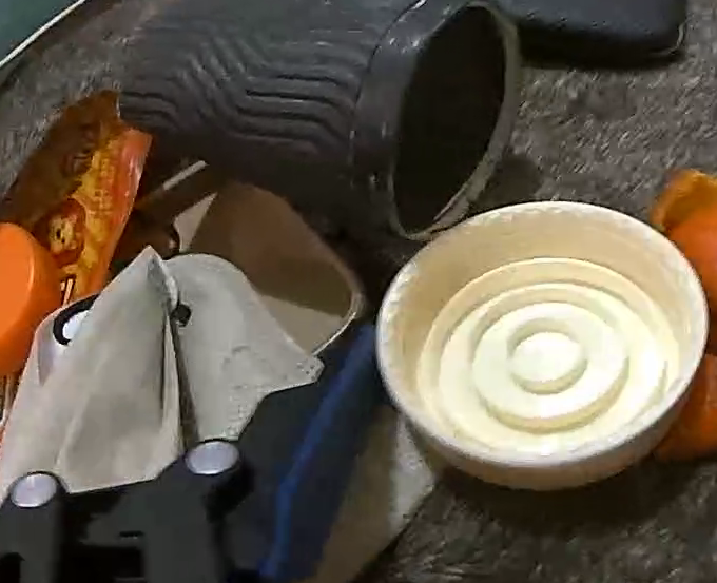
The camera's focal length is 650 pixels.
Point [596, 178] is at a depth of 15.4 cm.
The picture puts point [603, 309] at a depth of 11.4 cm.
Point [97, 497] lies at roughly 8.2 cm from the camera.
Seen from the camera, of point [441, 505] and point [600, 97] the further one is point [600, 97].
